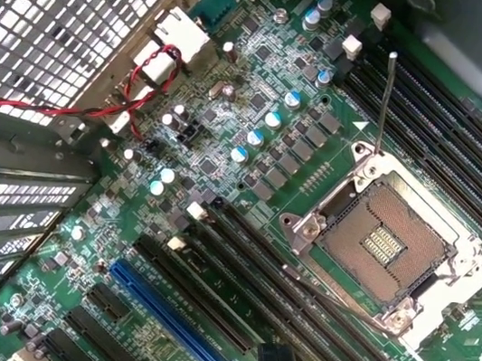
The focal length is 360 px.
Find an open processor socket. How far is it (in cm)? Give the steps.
Location: (382, 237)
Edge pixels: (355, 280), (436, 198)
Size in pixels = √((436 - 355)² + (280 - 198)²) = 115 px
True size ≈ 6.3 cm
Depth = focal length · true size / size in pixels = 360 · 6.3 / 115 = 19.7 cm
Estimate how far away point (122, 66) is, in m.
0.18
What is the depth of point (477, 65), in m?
0.18
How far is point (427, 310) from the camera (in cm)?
19.2
